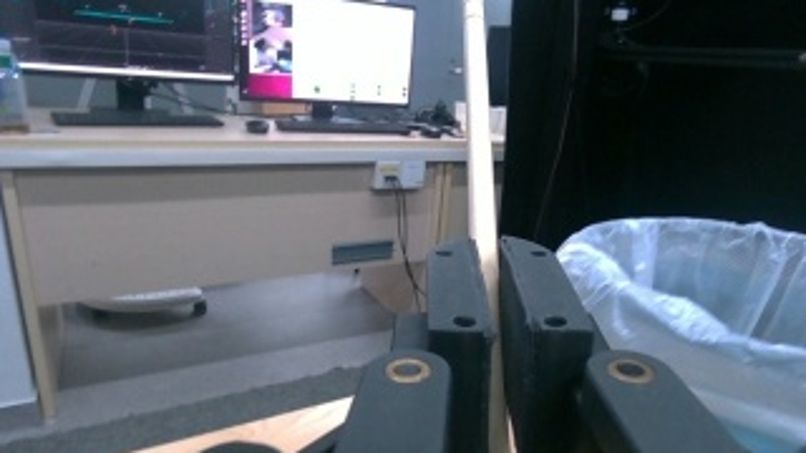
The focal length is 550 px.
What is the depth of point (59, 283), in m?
1.362
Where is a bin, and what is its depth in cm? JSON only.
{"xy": [802, 325], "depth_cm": 38.1}
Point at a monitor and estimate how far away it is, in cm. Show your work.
Pixel: (326, 46)
Edge pixels: (239, 44), (411, 68)
Apparent size = sqrt((411 - 239)^2 + (68 - 44)^2) = 174 px
Physical size ≈ 60.6 cm
Distance from the camera = focal length * physical size / apparent size = 550 * 60.6 / 174 = 191.6 cm
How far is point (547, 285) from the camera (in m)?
0.088
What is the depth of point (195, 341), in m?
1.871
